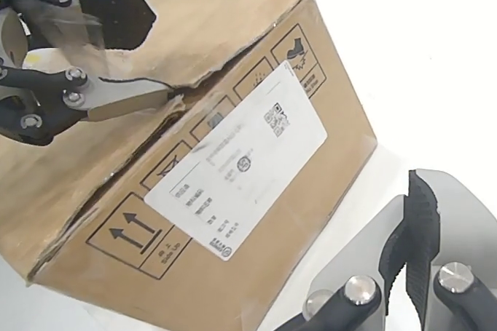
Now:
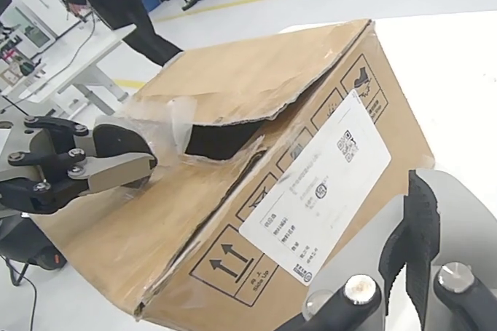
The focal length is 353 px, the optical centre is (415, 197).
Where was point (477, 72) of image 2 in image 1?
[415, 50]
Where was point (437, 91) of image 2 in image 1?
[375, 67]
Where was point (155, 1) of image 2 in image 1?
out of view
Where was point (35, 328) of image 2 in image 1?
out of view
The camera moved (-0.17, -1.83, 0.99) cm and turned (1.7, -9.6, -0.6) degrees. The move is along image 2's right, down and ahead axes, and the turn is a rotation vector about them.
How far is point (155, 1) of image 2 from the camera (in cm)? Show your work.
Same point in image 1: out of view, so can't triangulate
Depth by eye: about 500.8 cm
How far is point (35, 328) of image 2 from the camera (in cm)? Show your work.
Same point in image 1: out of view, so can't triangulate
Depth by eye: about 150.3 cm
